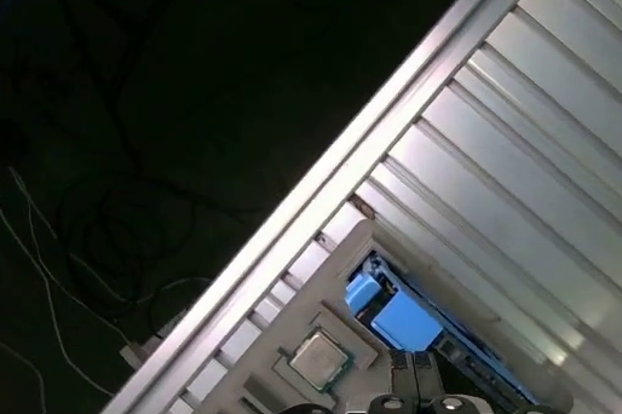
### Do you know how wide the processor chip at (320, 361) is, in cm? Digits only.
3.6

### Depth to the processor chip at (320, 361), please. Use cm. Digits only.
34.8

